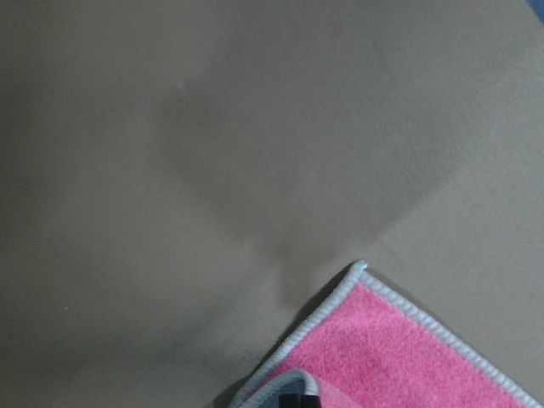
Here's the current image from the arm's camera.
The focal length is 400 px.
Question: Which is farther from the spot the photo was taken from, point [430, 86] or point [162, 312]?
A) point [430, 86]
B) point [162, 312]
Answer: B) point [162, 312]

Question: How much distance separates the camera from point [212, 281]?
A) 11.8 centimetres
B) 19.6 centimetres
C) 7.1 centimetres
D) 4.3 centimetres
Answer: B) 19.6 centimetres

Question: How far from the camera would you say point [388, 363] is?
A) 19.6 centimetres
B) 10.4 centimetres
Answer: A) 19.6 centimetres

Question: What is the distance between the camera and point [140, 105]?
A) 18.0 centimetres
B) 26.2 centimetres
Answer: A) 18.0 centimetres

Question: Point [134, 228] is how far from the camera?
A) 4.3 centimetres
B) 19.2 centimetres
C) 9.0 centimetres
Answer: B) 19.2 centimetres

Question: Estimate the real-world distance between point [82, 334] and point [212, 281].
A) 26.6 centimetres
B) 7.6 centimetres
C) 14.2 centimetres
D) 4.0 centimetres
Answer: B) 7.6 centimetres

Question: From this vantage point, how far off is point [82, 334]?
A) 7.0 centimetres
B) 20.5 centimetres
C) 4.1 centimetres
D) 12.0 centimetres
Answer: B) 20.5 centimetres

